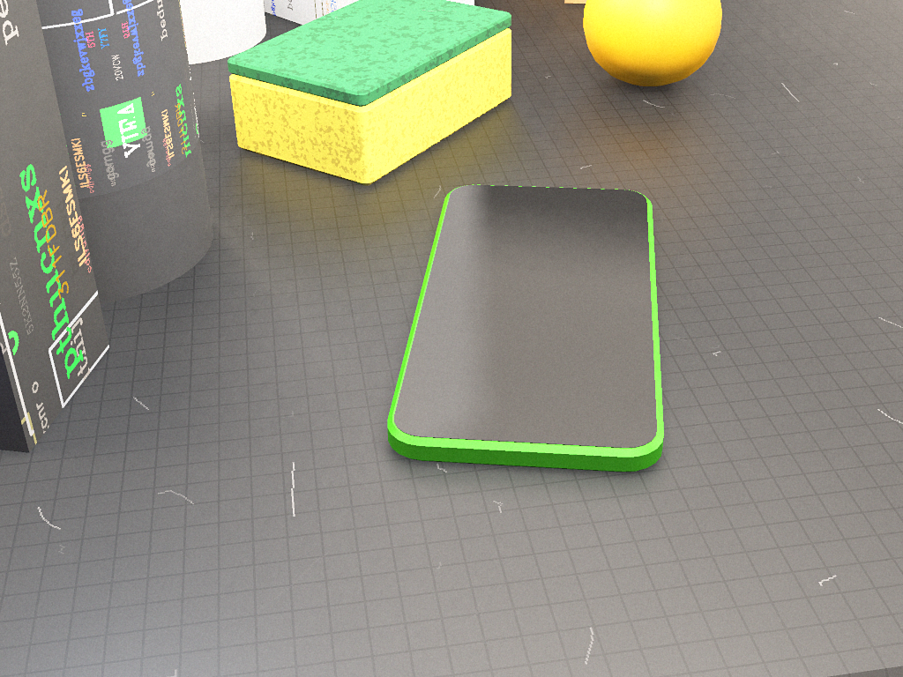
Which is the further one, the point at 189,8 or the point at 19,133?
the point at 189,8

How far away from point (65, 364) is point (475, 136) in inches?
8.91

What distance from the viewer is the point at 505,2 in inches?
26.59

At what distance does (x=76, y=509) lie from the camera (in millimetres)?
327

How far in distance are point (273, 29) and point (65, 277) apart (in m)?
0.323

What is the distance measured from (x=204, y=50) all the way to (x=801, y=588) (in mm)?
423

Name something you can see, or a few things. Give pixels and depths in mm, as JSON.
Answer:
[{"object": "sponge", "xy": [370, 85], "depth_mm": 469}]

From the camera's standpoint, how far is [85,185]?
391 mm

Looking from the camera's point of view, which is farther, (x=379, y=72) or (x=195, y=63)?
(x=195, y=63)

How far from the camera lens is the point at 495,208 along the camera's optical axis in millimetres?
450

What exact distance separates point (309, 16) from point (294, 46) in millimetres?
142

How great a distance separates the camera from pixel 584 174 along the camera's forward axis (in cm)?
49.1

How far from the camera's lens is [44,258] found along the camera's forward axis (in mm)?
345

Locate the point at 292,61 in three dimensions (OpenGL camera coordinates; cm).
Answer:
(-6.5, 11.2, -49.3)

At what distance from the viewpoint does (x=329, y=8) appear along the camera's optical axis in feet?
2.055

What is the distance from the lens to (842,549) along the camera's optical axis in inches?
12.12

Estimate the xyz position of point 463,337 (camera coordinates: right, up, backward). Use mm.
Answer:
(4, 0, -378)
